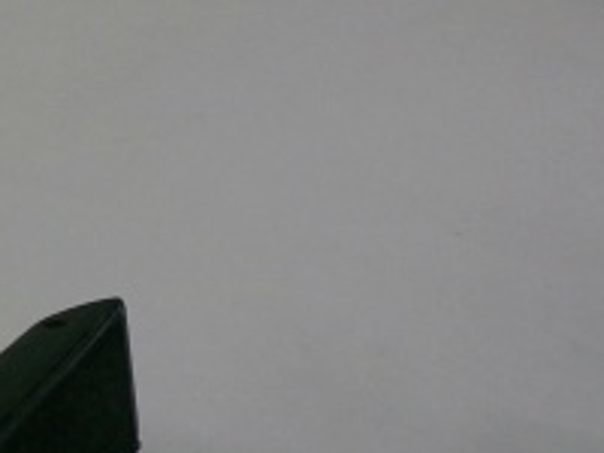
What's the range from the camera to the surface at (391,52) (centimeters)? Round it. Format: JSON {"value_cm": 34}
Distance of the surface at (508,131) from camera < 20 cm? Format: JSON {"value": false}
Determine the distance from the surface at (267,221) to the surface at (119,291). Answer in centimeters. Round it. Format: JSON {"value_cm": 5}
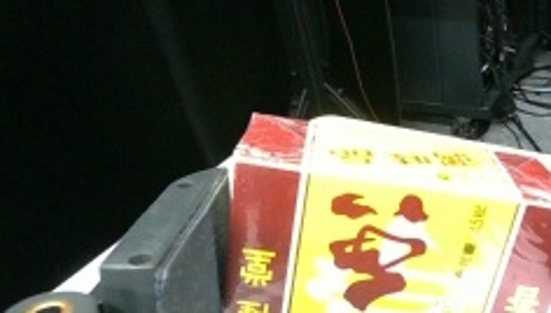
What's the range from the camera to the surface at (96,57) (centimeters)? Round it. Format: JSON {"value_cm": 102}
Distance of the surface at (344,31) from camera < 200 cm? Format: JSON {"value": true}
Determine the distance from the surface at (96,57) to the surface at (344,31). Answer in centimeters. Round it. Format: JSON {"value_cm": 61}
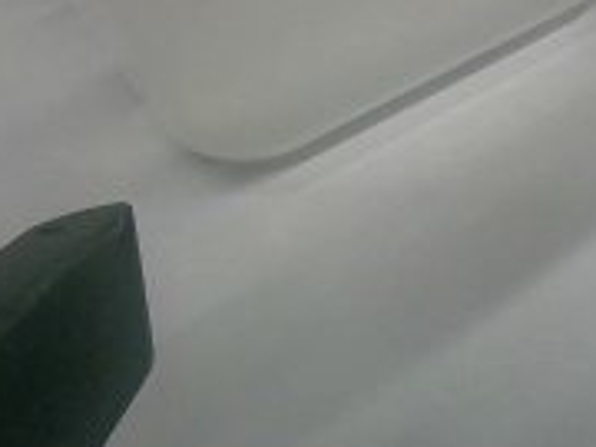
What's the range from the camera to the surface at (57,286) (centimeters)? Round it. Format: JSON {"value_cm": 8}
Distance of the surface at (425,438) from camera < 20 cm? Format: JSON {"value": true}
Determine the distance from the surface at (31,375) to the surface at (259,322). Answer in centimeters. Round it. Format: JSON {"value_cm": 7}
